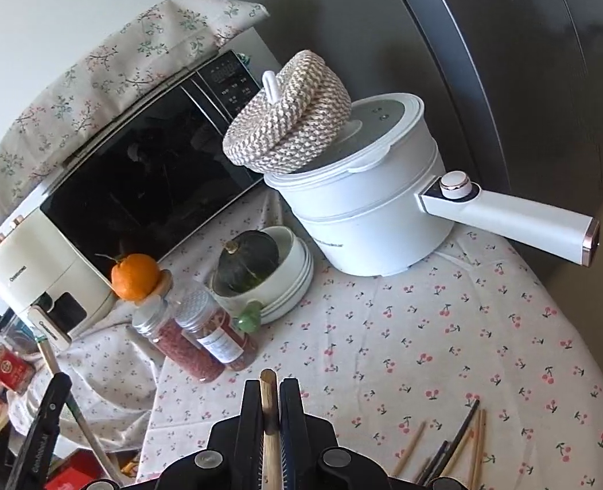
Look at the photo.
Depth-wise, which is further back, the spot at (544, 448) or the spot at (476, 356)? The spot at (476, 356) is further away.
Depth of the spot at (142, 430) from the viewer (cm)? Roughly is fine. The spot at (142, 430) sits about 68 centimeters away.
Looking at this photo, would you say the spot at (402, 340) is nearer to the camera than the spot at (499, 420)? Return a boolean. false
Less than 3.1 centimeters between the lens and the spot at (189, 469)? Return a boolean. false
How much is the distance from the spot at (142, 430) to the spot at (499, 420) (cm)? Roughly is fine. I'd say 76 centimeters.
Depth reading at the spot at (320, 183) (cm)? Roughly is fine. The depth is 38 centimeters.
